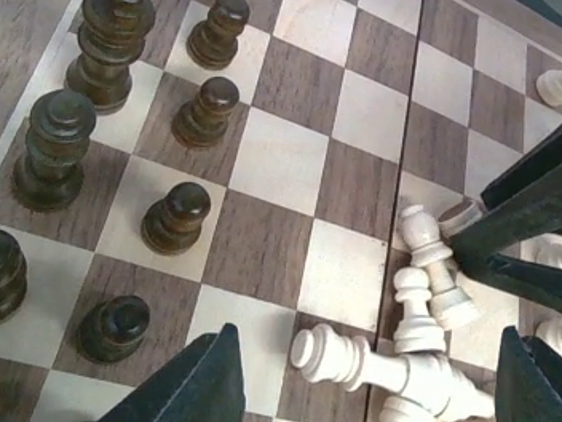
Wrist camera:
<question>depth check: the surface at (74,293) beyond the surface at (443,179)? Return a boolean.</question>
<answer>False</answer>
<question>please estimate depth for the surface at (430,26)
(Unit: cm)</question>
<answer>About 25.4cm</answer>
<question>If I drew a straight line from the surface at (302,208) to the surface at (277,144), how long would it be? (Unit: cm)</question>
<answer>About 2.3cm</answer>
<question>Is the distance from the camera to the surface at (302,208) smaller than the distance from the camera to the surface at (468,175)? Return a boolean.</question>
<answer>True</answer>
